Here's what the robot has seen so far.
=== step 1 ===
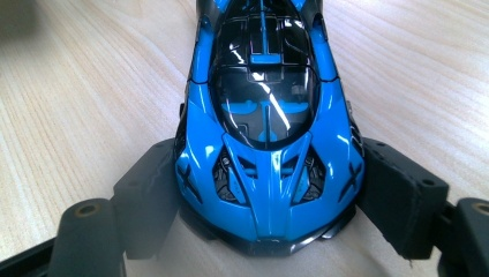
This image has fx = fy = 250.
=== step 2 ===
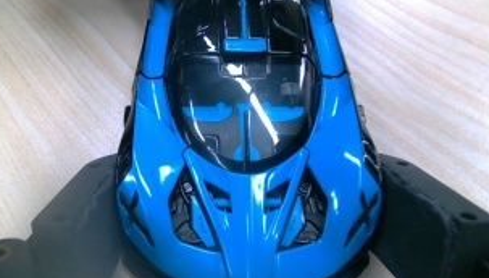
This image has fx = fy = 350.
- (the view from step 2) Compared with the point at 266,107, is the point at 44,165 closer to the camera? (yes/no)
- No.
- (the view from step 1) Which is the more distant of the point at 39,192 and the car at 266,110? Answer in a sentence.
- Of the point at 39,192 and the car at 266,110, the camera is farther from the point at 39,192.
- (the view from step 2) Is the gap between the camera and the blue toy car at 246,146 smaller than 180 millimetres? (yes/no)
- Yes.
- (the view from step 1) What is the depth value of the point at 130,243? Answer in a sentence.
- Looking through the camera, the point at 130,243 is about 65 millimetres away.
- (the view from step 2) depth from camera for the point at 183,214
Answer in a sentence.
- From where the picture was taken, the point at 183,214 is about 72 millimetres away.
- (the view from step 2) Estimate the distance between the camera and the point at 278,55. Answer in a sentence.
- The z-distance from the camera to the point at 278,55 is 82 millimetres.
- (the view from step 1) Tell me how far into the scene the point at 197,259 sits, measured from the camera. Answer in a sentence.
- The range from the camera to the point at 197,259 is 93 millimetres.
